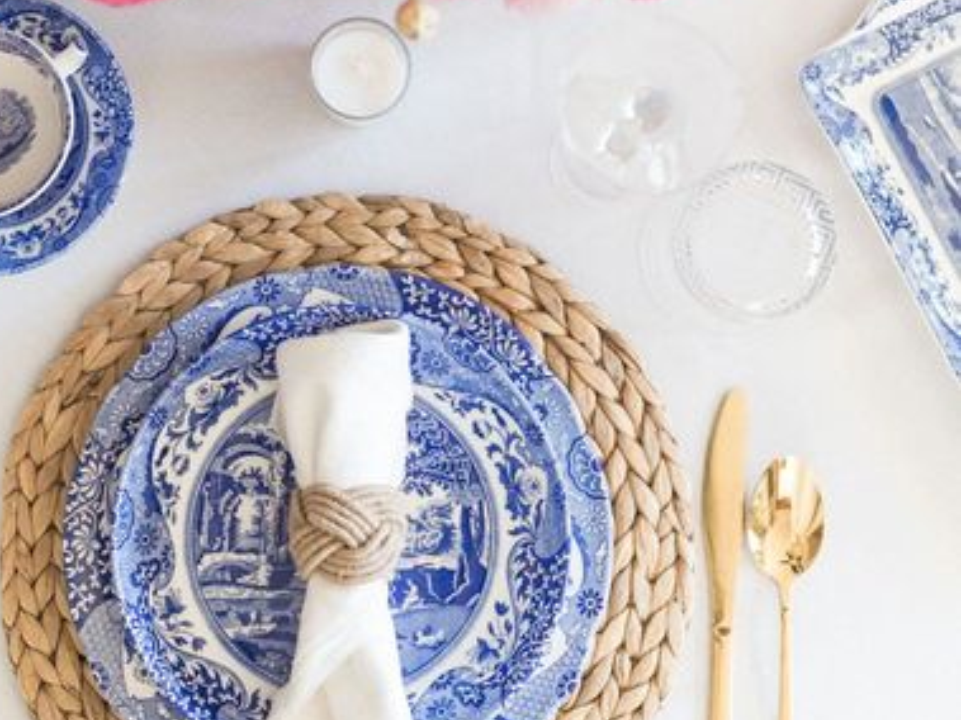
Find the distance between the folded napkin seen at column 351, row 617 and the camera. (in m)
Approximately 1.38 m.
